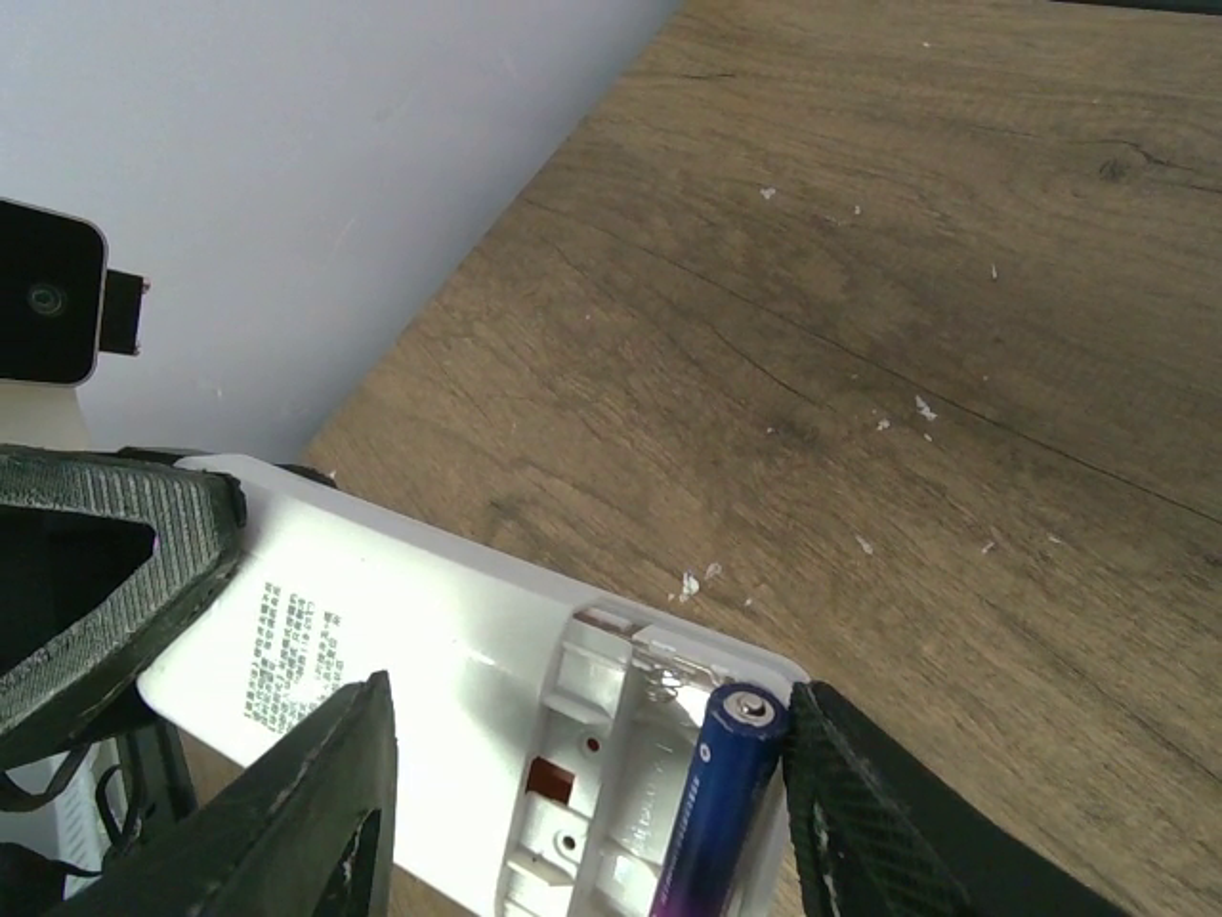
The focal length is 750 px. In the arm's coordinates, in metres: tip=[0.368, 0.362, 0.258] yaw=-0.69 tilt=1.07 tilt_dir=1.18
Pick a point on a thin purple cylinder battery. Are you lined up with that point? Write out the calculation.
Thin purple cylinder battery: pixel (736, 755)
Going straight down, the gripper lands at: (647, 738)
Error right in the image ≈ 0.016 m
Error up in the image ≈ -0.005 m
Image right, in the arm's axes = (cos(yaw), sin(yaw)) = (cos(-0.69), sin(-0.69)) = (0.771, -0.637)
Image up, in the arm's axes = (-sin(yaw), cos(yaw)) = (0.637, 0.771)
Move = error right × image right + error up × image up = 0.016 × (0.771, -0.637) + (-0.005) × (0.637, 0.771) = (0.009, -0.014) m
Goal = tip + move = (0.368, 0.362) + (0.009, -0.014) = (0.377, 0.348) m
Distance to move = √(0.009² + (-0.014)²) = 0.017 m
Lined up (within 0.02 m)? 0.017 < 0.02, so yes
